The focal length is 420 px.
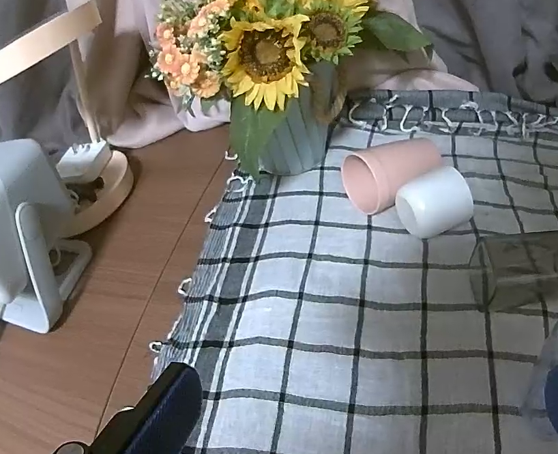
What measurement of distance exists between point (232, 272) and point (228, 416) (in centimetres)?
16.2

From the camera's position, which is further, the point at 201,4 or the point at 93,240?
the point at 93,240

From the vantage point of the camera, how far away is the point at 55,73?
28.68 inches

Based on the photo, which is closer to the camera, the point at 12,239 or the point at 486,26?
the point at 12,239

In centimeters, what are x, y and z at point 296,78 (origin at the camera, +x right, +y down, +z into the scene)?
(1.2, -13.9, 37.7)

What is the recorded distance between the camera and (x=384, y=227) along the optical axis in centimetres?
46.0

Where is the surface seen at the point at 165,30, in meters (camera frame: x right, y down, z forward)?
(-0.125, -0.198, 0.388)

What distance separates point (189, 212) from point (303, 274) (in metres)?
0.20

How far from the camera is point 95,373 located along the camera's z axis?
0.39 m

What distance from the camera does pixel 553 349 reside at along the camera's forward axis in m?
0.21

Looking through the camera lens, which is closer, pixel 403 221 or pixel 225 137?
pixel 403 221

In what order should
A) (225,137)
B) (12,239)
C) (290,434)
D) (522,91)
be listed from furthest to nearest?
1. (225,137)
2. (522,91)
3. (12,239)
4. (290,434)

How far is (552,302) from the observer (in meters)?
0.34

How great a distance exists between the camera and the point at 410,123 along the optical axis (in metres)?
0.59

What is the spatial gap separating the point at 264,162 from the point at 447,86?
0.31 meters

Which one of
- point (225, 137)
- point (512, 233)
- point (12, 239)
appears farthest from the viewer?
point (225, 137)

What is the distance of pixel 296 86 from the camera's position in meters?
0.39

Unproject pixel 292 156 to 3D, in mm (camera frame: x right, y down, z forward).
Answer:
(17, -91, 540)

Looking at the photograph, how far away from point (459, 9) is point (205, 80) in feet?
1.25

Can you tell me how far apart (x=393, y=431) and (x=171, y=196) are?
43.2 cm

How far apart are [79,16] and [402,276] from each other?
49.7 centimetres

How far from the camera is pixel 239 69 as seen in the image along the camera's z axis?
393mm

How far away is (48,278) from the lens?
42.1cm
